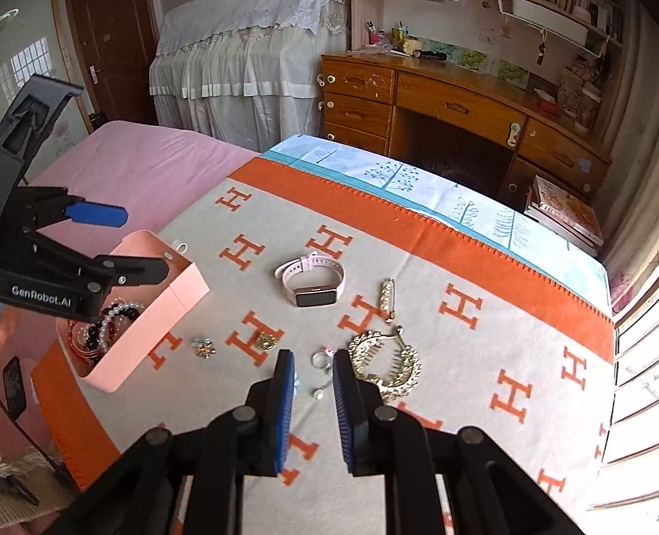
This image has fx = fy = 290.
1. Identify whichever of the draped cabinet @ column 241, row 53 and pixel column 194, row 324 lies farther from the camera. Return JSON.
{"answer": "draped cabinet @ column 241, row 53"}
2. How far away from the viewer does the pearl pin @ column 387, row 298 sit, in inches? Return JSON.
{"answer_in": 11.6}
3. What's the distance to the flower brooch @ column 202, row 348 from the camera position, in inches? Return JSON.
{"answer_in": 10.2}
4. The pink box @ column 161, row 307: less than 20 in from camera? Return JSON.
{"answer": true}
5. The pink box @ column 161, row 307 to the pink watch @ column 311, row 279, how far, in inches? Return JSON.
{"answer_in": 6.5}
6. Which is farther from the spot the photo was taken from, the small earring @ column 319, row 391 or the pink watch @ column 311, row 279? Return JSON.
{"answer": "pink watch"}
